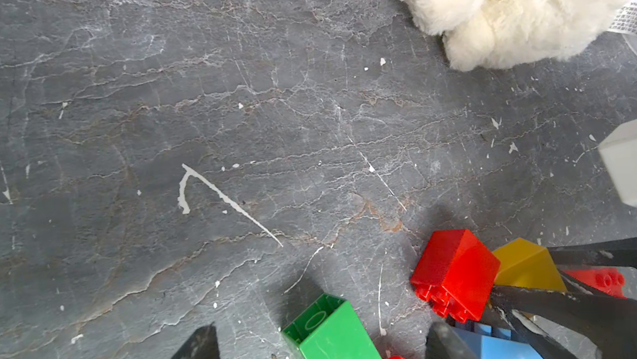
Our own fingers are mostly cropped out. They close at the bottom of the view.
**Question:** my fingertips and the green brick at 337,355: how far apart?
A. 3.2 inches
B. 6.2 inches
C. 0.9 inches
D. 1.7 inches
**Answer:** A.

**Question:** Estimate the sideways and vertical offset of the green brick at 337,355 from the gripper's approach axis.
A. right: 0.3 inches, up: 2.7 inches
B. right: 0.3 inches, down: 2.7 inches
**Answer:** B.

